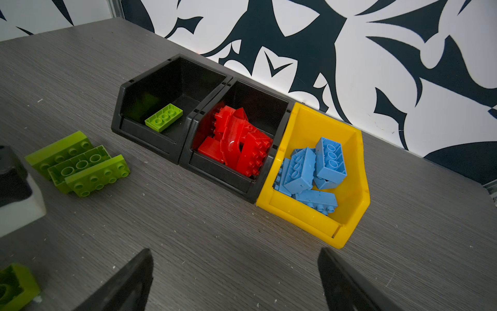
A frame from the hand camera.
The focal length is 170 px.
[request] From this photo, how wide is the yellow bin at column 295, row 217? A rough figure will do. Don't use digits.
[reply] twelve centimetres
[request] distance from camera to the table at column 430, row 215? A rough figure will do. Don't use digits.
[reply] thirty-two centimetres
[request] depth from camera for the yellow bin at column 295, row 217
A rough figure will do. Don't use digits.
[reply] twenty-two centimetres
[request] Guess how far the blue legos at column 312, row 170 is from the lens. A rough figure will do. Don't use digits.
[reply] twenty-three centimetres
